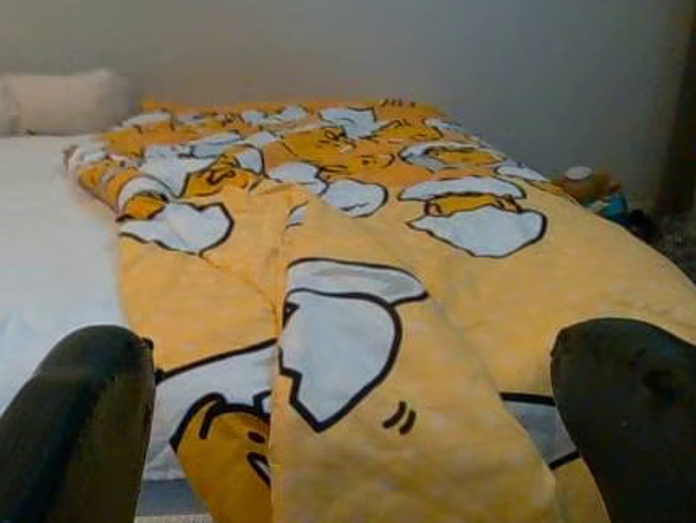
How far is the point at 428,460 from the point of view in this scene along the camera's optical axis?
0.385 meters

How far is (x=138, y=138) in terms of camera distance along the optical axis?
1228 mm

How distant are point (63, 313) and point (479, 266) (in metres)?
0.354

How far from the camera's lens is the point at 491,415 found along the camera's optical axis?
39.6 centimetres

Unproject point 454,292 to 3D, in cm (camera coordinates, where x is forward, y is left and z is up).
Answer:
(52.1, -8.3, -2.5)

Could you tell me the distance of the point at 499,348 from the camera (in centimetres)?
45.2

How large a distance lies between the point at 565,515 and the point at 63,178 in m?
0.869

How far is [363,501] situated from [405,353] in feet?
0.315

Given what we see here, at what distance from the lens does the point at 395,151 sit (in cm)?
98.0

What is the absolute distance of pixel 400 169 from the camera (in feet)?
2.905

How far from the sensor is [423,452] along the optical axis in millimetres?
386

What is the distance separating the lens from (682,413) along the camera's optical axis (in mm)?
73

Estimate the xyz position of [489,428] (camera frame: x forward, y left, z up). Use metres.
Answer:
(0.391, -0.084, -0.100)

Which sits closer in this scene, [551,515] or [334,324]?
[551,515]

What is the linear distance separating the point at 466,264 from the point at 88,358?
1.660 feet

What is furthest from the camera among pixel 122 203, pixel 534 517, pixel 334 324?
pixel 122 203

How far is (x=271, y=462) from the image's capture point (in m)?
0.400

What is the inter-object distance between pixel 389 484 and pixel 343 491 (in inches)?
1.08

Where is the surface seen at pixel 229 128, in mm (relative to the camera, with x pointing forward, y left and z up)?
(1304, 236, 261)

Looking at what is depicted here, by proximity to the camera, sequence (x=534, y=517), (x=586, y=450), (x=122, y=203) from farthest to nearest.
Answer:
(x=122, y=203)
(x=534, y=517)
(x=586, y=450)

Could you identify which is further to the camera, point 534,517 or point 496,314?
point 496,314

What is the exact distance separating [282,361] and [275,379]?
1.3 centimetres

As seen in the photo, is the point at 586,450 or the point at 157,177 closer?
the point at 586,450
